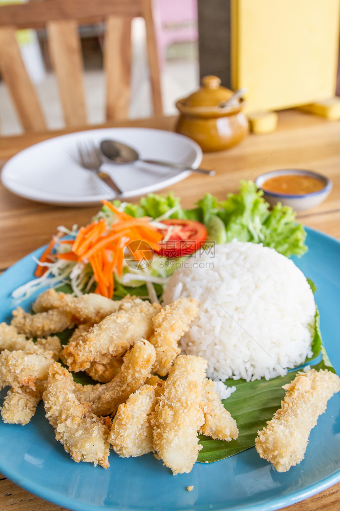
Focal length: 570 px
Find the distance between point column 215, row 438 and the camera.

15.6in

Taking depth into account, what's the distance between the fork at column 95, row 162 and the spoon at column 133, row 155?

1.9in

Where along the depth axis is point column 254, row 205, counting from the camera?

22.0in

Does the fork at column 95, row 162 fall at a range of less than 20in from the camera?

no

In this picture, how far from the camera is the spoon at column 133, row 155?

26.7in

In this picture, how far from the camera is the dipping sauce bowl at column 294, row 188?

23.5in

